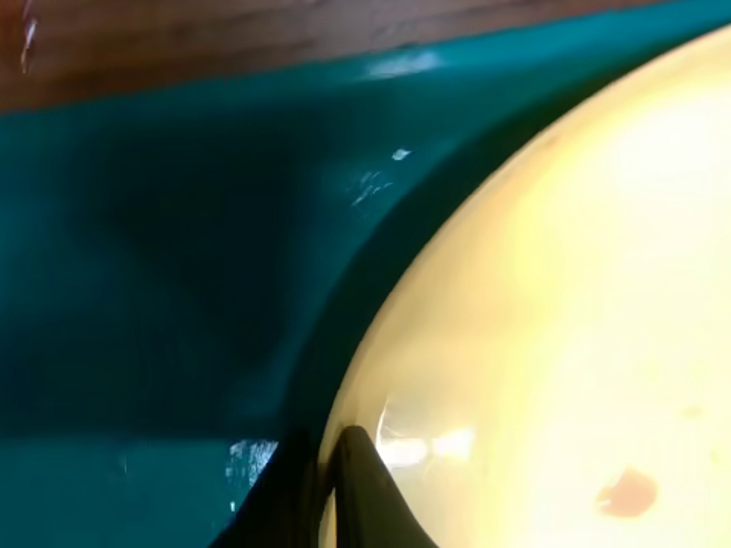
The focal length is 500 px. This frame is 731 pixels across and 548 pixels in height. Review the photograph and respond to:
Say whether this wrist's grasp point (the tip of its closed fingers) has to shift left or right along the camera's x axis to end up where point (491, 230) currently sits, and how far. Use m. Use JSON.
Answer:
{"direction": "right", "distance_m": 0.034}

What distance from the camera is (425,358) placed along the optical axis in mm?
105

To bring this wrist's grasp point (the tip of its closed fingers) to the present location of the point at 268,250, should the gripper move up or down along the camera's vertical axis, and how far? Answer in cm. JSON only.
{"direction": "up", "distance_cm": 3.9}

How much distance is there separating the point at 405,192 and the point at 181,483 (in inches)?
2.86

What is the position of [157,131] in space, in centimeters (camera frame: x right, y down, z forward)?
(-3.6, -2.5, 8.3)

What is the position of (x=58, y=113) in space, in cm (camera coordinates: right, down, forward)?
(-5.2, -2.7, 7.9)

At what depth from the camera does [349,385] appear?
0.331 ft

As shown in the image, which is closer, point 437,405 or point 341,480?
point 341,480

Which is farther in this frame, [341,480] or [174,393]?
[174,393]

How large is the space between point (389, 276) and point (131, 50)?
61mm

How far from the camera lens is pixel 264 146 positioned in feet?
0.290

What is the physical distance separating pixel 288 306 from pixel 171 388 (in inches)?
1.14

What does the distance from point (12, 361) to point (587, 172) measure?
118mm

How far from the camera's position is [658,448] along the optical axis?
0.125 m

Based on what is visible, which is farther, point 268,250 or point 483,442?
point 483,442

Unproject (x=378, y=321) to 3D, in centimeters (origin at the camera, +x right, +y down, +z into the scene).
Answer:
(0.2, 1.0, 10.1)

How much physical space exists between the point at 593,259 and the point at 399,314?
0.144 ft

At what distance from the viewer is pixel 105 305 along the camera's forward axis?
8.9 centimetres

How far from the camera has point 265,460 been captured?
9.6 cm

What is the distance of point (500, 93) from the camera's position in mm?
96

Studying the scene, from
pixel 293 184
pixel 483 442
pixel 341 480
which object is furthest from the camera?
pixel 483 442

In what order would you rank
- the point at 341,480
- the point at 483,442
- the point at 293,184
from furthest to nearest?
the point at 483,442 > the point at 293,184 > the point at 341,480

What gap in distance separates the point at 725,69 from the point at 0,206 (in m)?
0.138

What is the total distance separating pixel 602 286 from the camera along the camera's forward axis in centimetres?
11.2

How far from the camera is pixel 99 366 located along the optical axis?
9.2cm

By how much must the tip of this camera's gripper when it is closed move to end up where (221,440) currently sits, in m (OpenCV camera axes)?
(-0.019, -0.002, -0.001)

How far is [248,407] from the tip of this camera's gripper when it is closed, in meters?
0.016
